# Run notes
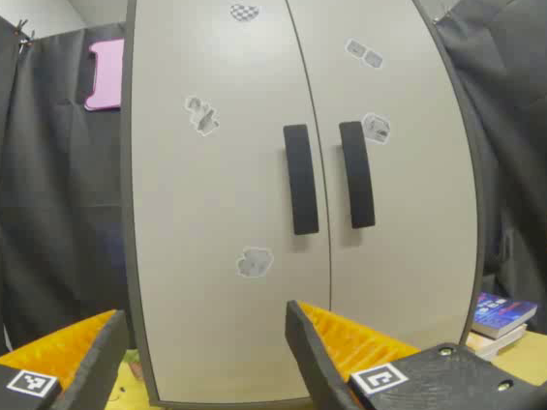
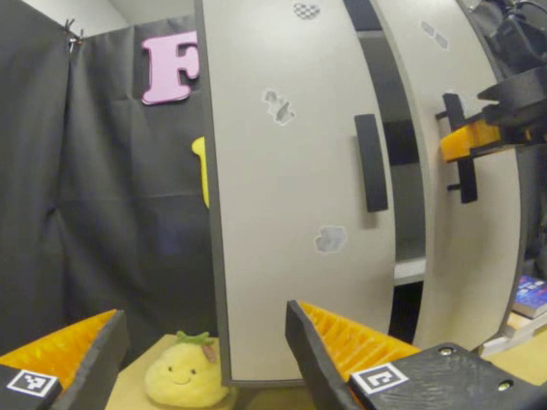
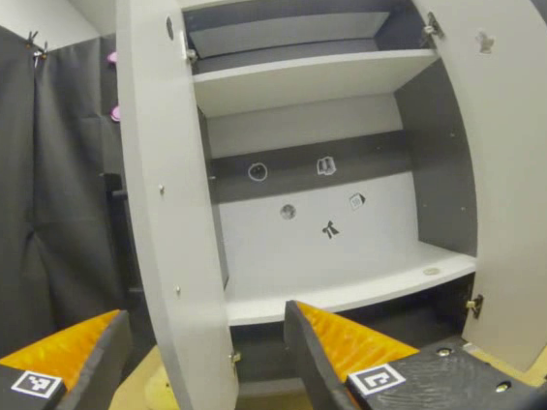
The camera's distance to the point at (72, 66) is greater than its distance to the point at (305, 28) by 23 cm.
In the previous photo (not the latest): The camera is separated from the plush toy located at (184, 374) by 57 cm.
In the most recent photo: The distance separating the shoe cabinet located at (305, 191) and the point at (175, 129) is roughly 51 cm.
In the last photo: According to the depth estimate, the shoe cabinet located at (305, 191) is 81 cm from the camera.
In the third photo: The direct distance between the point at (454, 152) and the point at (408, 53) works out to 26 cm.
